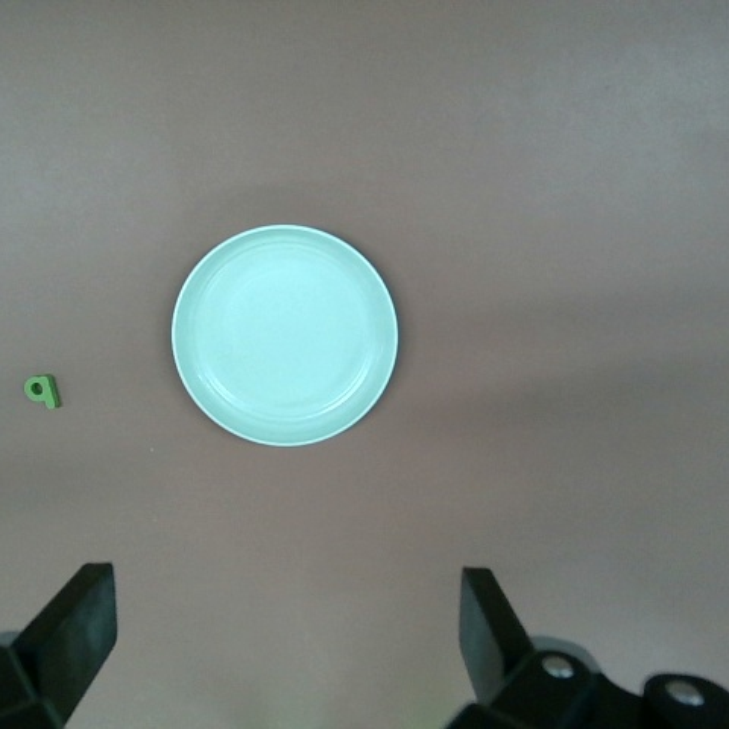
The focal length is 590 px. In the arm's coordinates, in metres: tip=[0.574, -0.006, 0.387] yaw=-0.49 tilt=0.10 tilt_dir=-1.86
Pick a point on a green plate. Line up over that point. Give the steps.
Green plate: pixel (283, 336)
Going straight down, the gripper lands at: (307, 342)
Offset right in the picture ≈ -0.022 m
Offset up in the picture ≈ 0.005 m
Picture right, in the arm's axes = (cos(yaw), sin(yaw)) = (cos(-0.49), sin(-0.49)) = (0.882, -0.471)
Picture up, in the arm's axes = (-sin(yaw), cos(yaw)) = (0.471, 0.882)
Move = offset right * picture right + offset up * picture up = -0.022 * (0.882, -0.471) + 0.005 * (0.471, 0.882) = (-0.017, 0.015) m
New position = tip + move = (0.574, -0.006) + (-0.017, 0.015) = (0.557, 0.009) m
Distance to move = sqrt((-0.017)^2 + 0.015^2) = 0.023 m
Lined up before moving (within 0.02 m)? 0.023 >= 0.02, so no
